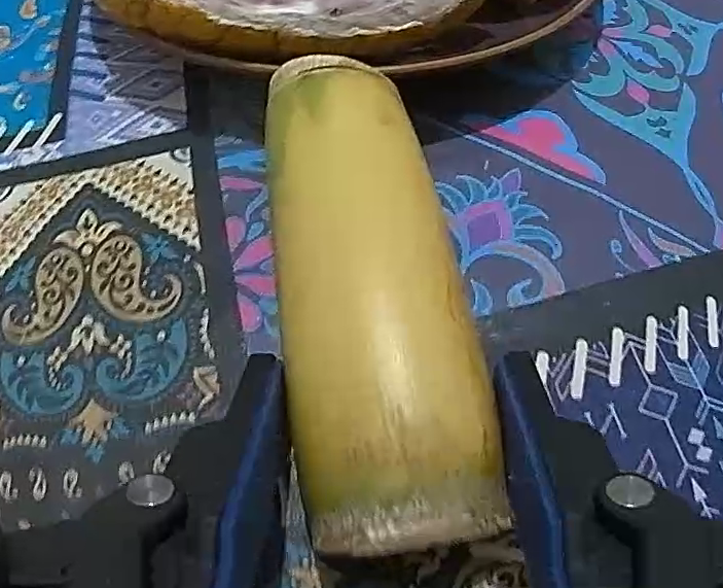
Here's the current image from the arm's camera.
which of point (63, 46) and point (303, 119) does the camera see from farther away -> Point (63, 46).
Where along the depth axis is point (402, 411), counting from the camera? -> Approximately 10.3 centimeters.
Please report the distance between the lens and point (618, 247). -> Approximately 15.6 centimeters.
